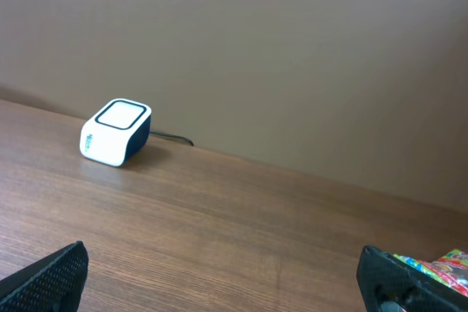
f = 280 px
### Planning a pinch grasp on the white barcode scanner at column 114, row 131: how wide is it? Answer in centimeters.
10.9 cm

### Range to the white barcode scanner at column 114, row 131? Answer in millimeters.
483 mm

